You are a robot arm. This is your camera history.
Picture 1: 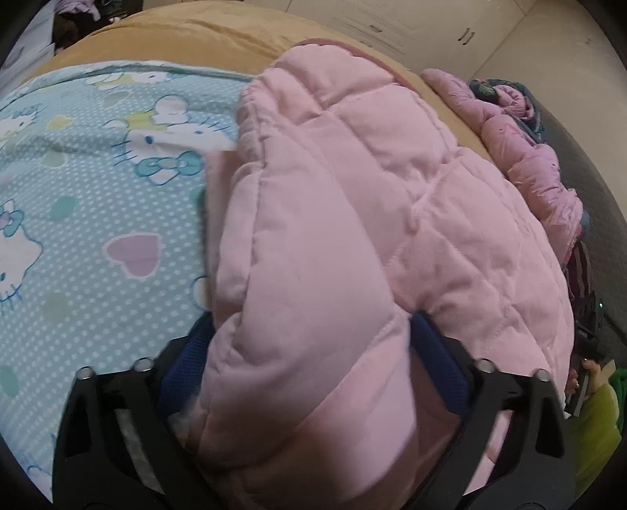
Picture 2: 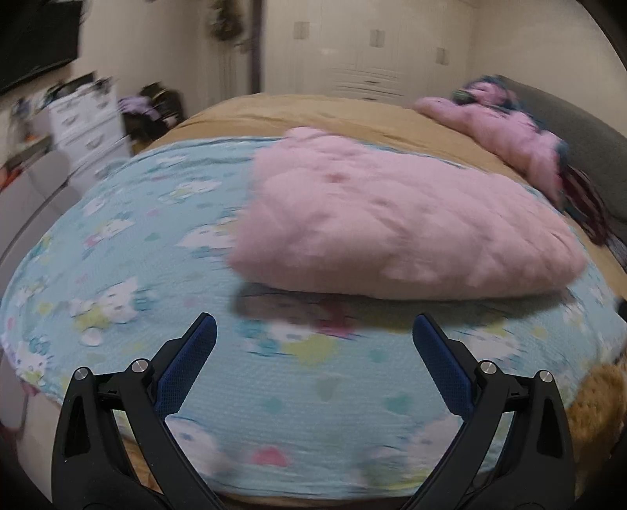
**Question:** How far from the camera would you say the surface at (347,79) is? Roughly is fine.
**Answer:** 83 in.

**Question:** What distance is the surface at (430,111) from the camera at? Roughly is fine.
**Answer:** 52 in.

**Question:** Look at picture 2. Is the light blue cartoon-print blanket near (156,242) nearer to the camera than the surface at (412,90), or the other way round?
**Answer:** The light blue cartoon-print blanket near (156,242).

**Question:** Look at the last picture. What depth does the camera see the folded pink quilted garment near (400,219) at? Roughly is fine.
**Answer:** 8 in.

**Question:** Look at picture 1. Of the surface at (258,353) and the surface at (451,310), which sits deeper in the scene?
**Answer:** The surface at (451,310).

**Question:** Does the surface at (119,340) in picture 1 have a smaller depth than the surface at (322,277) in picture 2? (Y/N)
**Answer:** Y.

